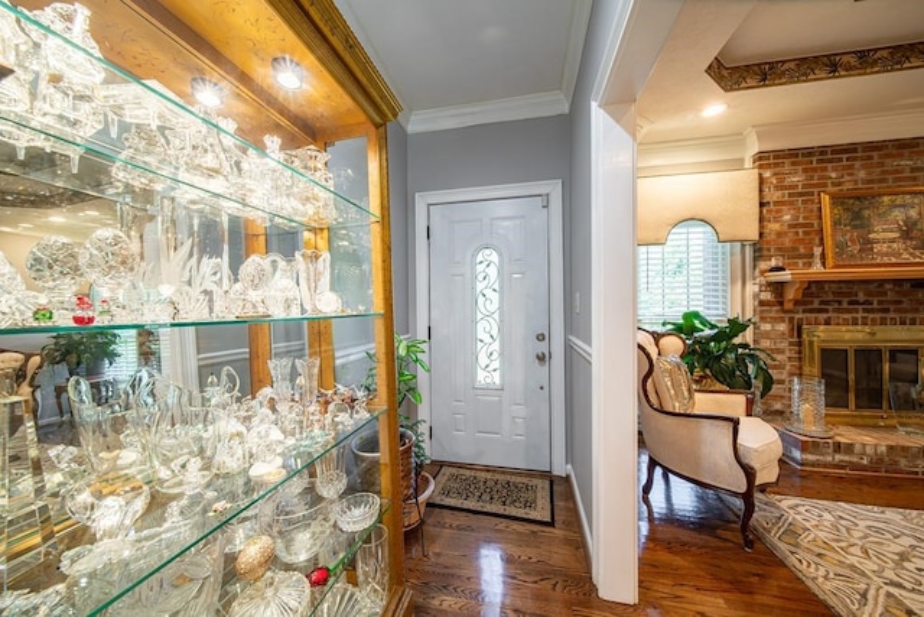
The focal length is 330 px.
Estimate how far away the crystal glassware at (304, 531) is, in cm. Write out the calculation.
Edges: (318, 495), (278, 559)
True size: about 24.4 cm
Size in the image = sqrt((318 - 278)^2 + (559 - 495)^2) = 75 px
Depth = focal length * true size / size in the image = 330 * 24.4 / 75 = 107.4 cm
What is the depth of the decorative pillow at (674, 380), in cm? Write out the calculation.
Edges: (666, 356), (682, 412)
True size: about 37.2 cm
Size in the image = sqrt((682 - 666)^2 + (412 - 356)^2) = 58 px
Depth = focal length * true size / size in the image = 330 * 37.2 / 58 = 211.7 cm
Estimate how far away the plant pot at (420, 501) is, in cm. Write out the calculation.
Edges: (426, 472), (405, 532)
True size: about 35.4 cm
Size in the image = sqrt((426 - 405)^2 + (532 - 472)^2) = 64 px
Depth = focal length * true size / size in the image = 330 * 35.4 / 64 = 182.5 cm
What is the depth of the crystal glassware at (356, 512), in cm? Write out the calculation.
Edges: (333, 512), (379, 512)
True size: about 16.7 cm
Size in the image = 379 - 333 = 46 px
Depth = focal length * true size / size in the image = 330 * 16.7 / 46 = 119.8 cm
